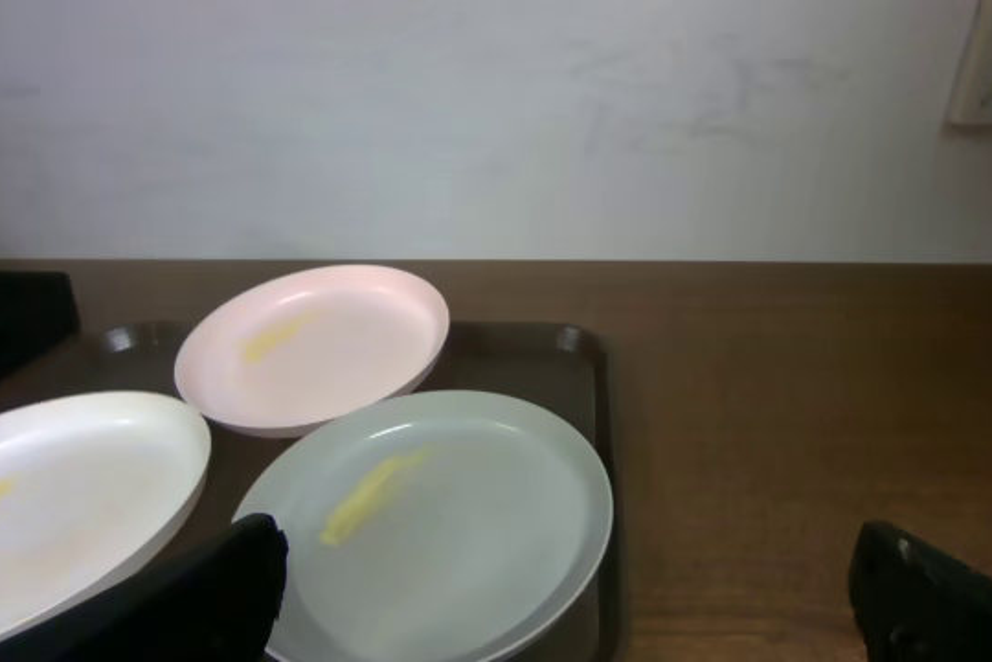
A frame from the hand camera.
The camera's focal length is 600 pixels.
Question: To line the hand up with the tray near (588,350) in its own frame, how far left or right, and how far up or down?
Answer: Right: 1.7 centimeters, down: 13.6 centimeters

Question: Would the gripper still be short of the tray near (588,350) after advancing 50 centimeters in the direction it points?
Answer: No

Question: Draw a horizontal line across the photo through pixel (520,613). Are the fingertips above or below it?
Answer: Above

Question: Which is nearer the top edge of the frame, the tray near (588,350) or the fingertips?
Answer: The tray near (588,350)

